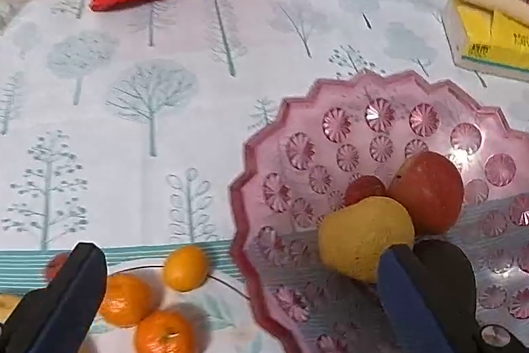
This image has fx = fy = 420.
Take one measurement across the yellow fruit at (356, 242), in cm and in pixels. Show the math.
Real size ≈ 6.3 cm
Opposite edges: (330, 269), (397, 202)
Apparent size = √((397 − 330)² + (269 − 202)²) = 95 px
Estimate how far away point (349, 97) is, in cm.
33.9
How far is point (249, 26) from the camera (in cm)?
48.5
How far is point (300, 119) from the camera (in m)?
0.323
